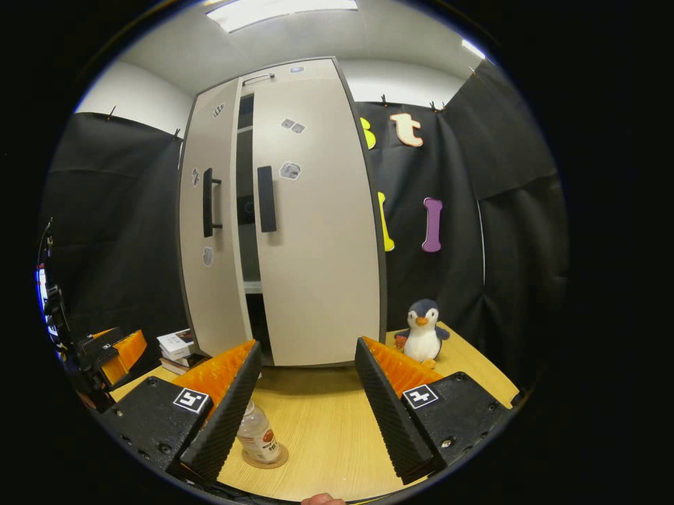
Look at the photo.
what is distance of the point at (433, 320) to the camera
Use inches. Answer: 20.2
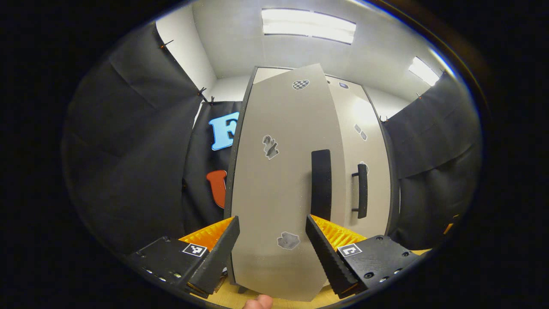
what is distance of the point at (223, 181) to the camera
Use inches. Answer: 30.0
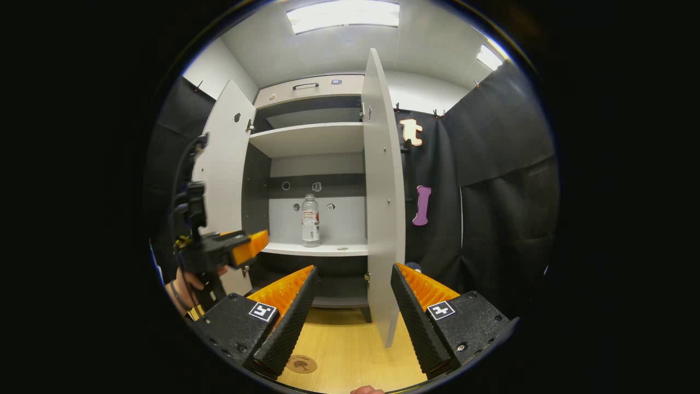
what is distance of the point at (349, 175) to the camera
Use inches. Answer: 30.8
